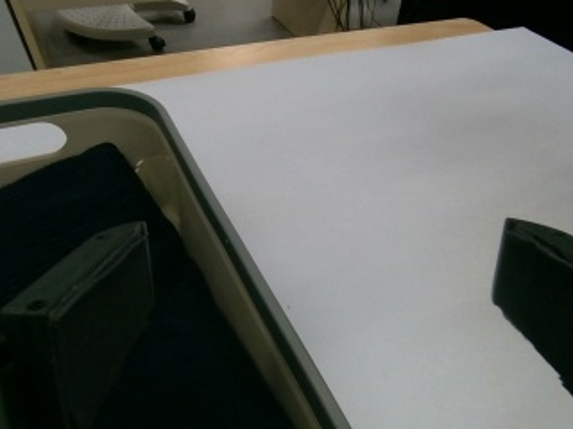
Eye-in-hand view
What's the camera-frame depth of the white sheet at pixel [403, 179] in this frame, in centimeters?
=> Approx. 33.4 cm
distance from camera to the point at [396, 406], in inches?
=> Approx. 8.1 in
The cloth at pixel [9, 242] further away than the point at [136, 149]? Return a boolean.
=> False
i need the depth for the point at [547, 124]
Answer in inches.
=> Approx. 16.8 in
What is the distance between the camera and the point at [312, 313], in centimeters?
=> Approx. 23.7 cm
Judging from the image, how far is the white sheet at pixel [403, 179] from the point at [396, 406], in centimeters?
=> Approx. 18.9 cm
